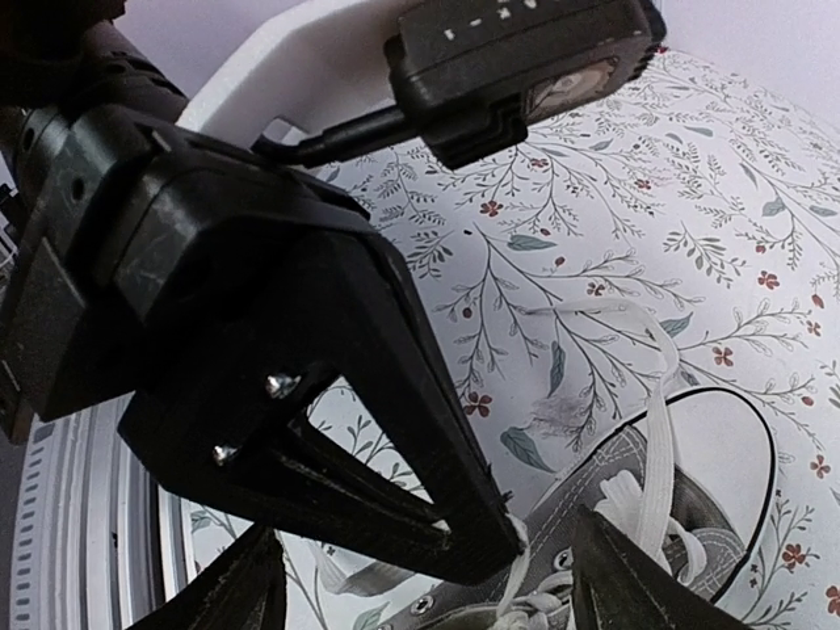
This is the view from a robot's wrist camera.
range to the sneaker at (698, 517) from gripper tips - 10.0cm
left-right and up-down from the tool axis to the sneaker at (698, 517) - right 9.4cm and down 2.9cm
